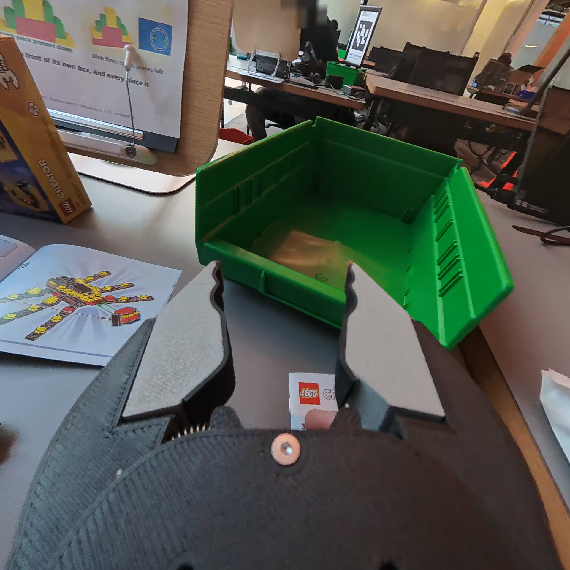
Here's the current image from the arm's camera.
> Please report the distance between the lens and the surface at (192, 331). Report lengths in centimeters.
8.4 centimeters.
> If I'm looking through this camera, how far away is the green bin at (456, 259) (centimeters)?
19.7 centimeters.
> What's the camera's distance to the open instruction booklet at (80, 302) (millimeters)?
187 millimeters.
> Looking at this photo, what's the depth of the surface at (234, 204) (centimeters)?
22.1 centimeters.
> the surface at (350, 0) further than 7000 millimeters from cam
No.
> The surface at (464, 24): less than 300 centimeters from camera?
No.
